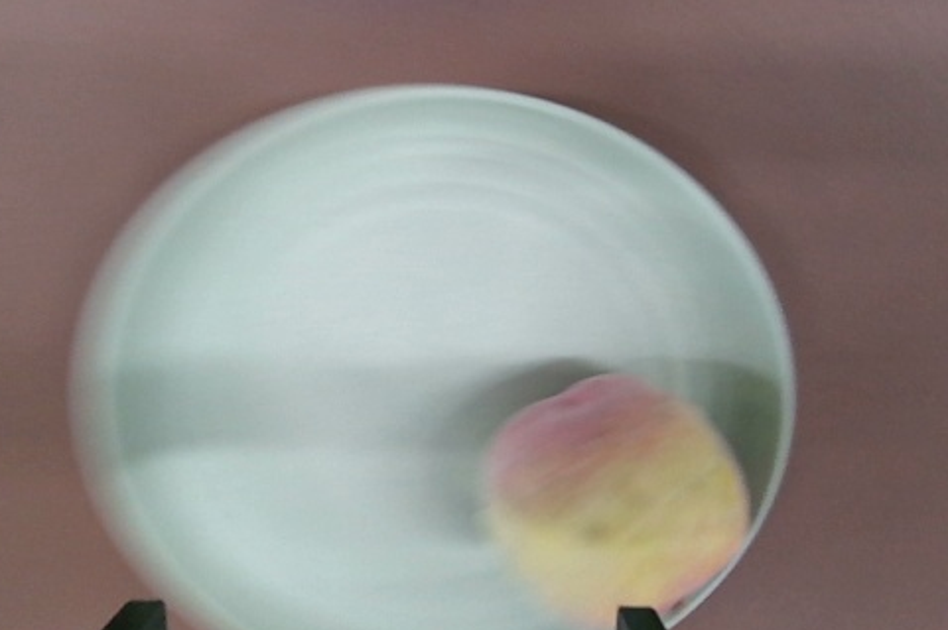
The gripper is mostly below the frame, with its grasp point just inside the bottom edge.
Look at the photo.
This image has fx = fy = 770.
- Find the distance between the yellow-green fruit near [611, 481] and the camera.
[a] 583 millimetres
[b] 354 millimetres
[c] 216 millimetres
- c
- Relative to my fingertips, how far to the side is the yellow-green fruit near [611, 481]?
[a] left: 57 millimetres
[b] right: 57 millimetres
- b
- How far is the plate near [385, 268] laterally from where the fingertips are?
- left: 9 millimetres
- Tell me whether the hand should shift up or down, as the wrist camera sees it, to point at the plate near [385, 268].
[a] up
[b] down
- a
